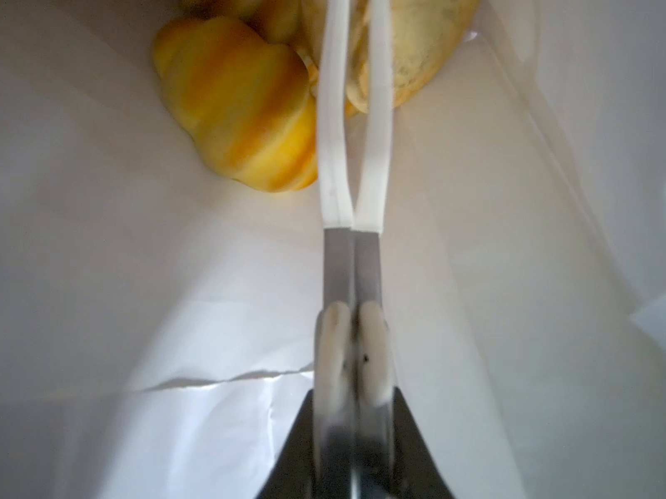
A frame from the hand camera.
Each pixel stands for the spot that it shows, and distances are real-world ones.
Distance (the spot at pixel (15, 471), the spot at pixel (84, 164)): 14.3 centimetres
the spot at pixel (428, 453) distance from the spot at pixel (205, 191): 17.5 centimetres
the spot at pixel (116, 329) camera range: 16.5 centimetres
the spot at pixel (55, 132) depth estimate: 13.6 centimetres
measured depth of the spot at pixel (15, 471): 14.7 centimetres
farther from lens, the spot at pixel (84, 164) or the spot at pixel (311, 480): The spot at pixel (84, 164)
